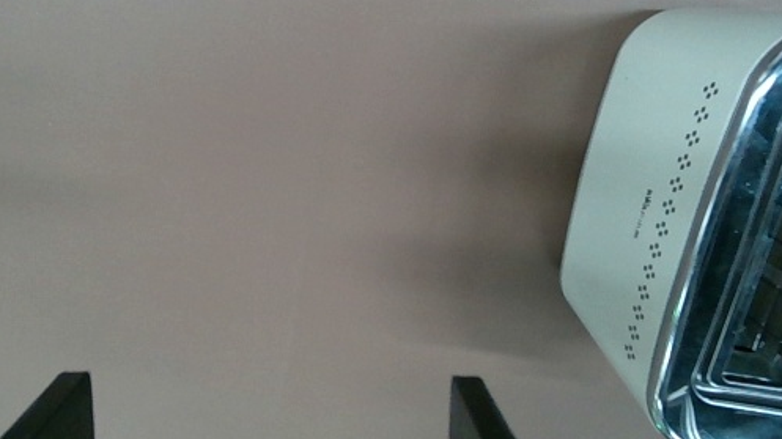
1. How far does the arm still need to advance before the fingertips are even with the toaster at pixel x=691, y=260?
5.8 inches
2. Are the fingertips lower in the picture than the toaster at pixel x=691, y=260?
Yes
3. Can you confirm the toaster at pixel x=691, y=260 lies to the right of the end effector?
Yes
